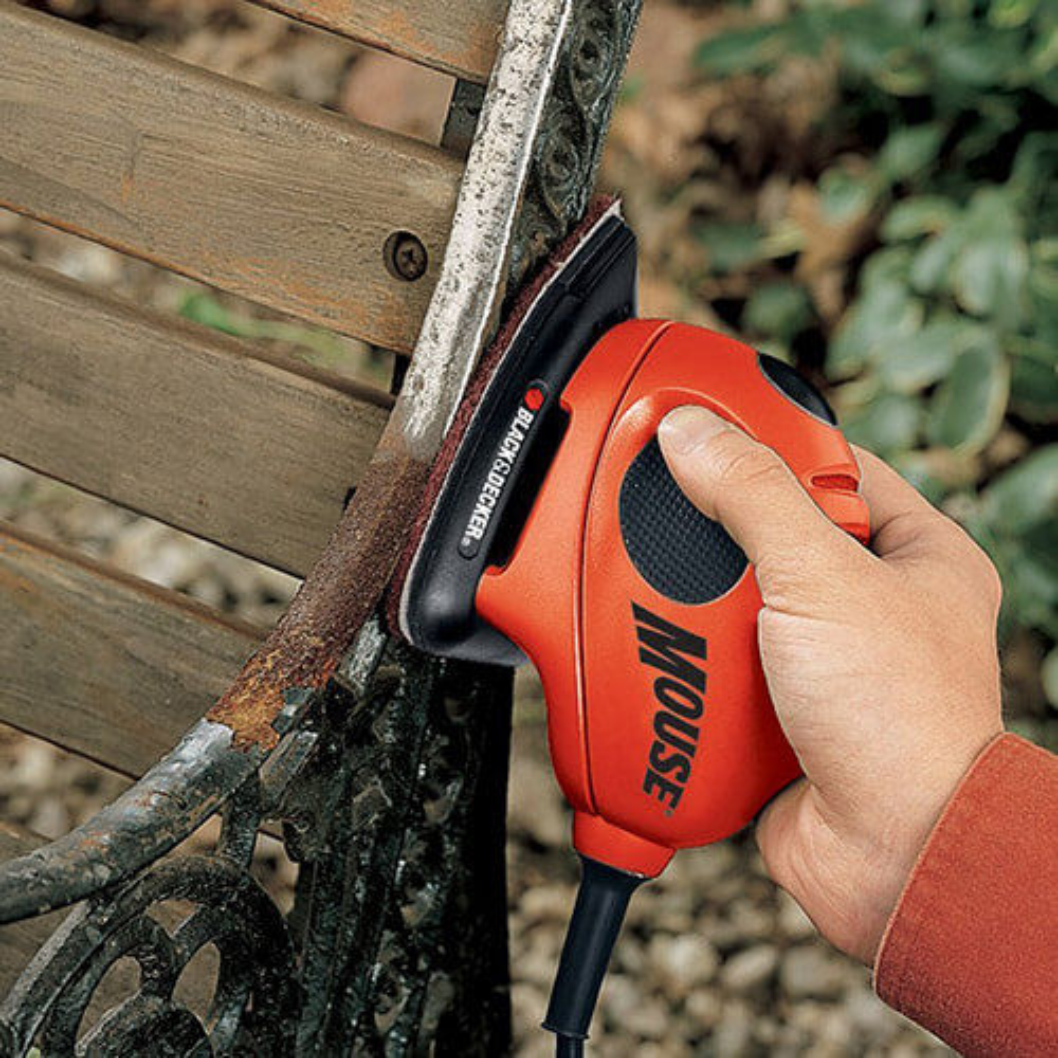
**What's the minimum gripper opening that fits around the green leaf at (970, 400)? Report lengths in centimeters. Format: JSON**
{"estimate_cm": 3.0}

